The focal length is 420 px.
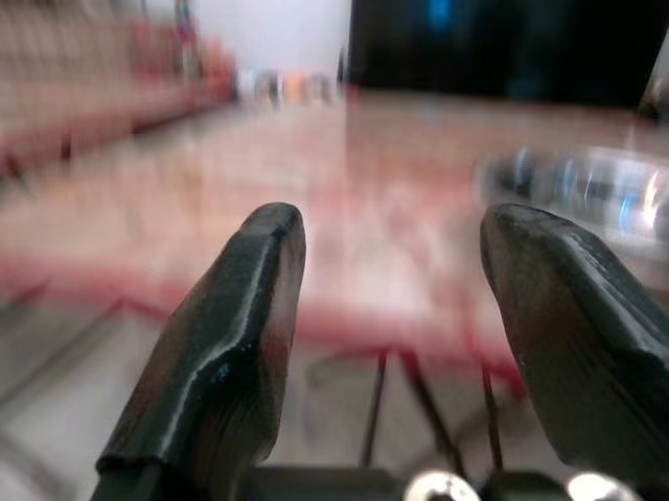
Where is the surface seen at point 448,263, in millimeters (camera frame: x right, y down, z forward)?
(74, 12, 269)

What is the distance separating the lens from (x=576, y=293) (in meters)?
0.063

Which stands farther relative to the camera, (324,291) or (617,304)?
(324,291)

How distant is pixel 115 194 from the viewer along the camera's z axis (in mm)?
367

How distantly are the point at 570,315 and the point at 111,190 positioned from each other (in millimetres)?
398

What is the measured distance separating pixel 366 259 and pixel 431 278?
0.043 m

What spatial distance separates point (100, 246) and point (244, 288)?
255 mm

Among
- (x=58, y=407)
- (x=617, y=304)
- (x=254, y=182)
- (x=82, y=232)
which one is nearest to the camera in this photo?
(x=617, y=304)

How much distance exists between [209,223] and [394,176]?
21.7 centimetres

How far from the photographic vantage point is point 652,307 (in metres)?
0.058

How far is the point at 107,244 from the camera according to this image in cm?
27.8

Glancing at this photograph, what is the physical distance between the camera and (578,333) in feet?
0.203

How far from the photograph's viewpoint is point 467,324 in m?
0.215

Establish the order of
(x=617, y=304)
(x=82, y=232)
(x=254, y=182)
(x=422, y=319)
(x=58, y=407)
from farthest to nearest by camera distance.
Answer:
(x=58, y=407), (x=254, y=182), (x=82, y=232), (x=422, y=319), (x=617, y=304)

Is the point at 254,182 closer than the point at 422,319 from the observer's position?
No

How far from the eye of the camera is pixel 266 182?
419 millimetres

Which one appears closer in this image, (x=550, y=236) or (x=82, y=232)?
(x=550, y=236)

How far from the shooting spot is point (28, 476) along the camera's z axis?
84.0 cm

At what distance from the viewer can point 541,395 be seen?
72 millimetres

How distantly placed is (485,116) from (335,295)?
0.977 m

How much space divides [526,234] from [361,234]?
23.0 centimetres

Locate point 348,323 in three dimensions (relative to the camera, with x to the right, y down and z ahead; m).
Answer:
(0.008, 0.040, 0.213)

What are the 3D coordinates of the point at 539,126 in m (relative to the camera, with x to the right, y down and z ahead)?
(0.426, -0.244, 0.857)
